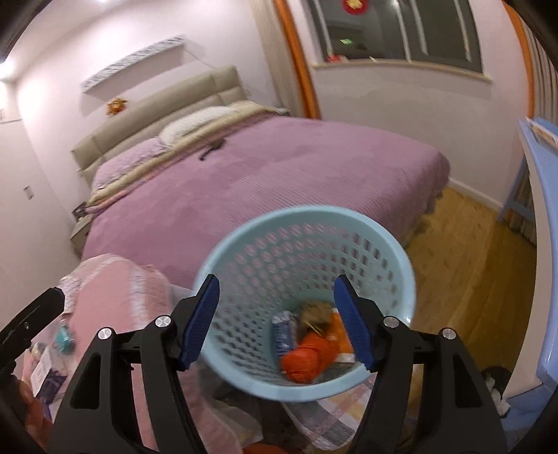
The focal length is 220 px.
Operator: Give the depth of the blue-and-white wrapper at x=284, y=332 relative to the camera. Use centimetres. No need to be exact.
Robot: 35
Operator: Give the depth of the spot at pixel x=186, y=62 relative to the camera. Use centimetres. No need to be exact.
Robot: 162
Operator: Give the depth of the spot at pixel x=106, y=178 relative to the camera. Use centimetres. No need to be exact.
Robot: 122
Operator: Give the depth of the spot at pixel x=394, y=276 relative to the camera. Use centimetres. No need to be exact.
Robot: 23
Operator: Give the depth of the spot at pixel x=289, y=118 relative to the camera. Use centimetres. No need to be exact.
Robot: 150
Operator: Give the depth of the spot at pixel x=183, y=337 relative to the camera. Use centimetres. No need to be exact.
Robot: 7
